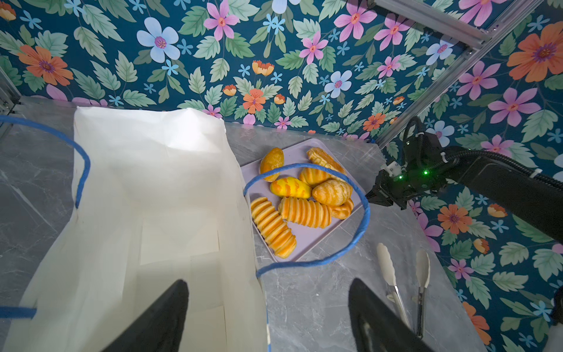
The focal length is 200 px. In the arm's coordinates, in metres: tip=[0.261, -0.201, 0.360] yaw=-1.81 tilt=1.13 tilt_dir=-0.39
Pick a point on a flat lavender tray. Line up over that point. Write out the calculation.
Flat lavender tray: pixel (307, 238)
Spot straight below the gripper: (210, 323)
Gap right in the picture ≈ 0.212 m
Gap up in the picture ≈ 0.170 m
Picture right, in the arm's axes = (cos(yaw), sin(yaw)) = (cos(-1.81), sin(-1.81)) = (-0.237, -0.972)
Picture up, in the arm's axes = (-sin(yaw), cos(yaw)) = (0.972, -0.237)
Move = gap right · picture right + gap up · picture up = 0.212 · (-0.237, -0.972) + 0.170 · (0.972, -0.237) = (0.115, -0.246) m
Goal = tip + move = (0.261, -0.201) + (0.115, -0.246) = (0.376, -0.447) m
Distance to move = √(0.115² + (-0.246)²) = 0.272 m
Lined up already (within 0.02 m)? 0.272 ≥ 0.02, so no
